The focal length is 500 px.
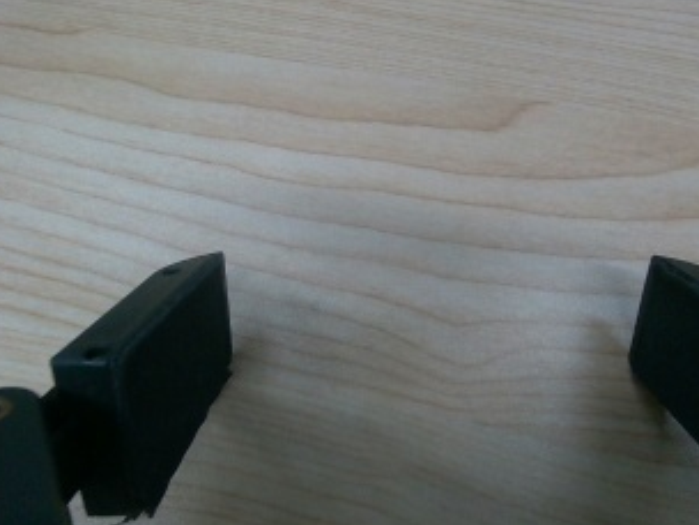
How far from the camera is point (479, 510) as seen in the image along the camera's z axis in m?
0.086

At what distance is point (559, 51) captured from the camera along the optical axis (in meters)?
0.138

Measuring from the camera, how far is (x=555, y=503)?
0.086 metres

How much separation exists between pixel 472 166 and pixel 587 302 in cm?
4.2

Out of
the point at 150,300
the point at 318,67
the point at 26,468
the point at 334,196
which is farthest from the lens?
the point at 318,67

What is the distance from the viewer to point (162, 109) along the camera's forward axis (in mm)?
136

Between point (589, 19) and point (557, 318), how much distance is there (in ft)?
0.320

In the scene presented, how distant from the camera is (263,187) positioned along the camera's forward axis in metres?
0.122

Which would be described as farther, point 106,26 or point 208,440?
point 106,26

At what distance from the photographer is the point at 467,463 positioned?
90 millimetres

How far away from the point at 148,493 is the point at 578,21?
0.519 feet

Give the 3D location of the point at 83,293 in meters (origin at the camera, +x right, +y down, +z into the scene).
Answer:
(-0.058, 0.007, 0.112)

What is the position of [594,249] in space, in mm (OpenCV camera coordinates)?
(55, -3, 108)

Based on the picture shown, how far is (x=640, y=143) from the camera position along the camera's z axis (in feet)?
0.397

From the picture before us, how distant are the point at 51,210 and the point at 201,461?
0.072 meters

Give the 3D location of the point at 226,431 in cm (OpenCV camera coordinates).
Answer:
(-2.3, 3.2, 9.6)

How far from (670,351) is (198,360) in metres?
0.075

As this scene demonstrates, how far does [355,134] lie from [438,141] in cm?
2.1

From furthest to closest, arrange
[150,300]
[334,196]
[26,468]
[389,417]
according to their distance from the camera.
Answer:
[334,196], [389,417], [150,300], [26,468]

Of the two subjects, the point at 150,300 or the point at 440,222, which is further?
the point at 440,222

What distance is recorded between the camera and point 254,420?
0.317 feet

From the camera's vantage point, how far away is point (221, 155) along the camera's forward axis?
5.01 inches

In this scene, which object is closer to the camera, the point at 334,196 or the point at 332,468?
the point at 332,468
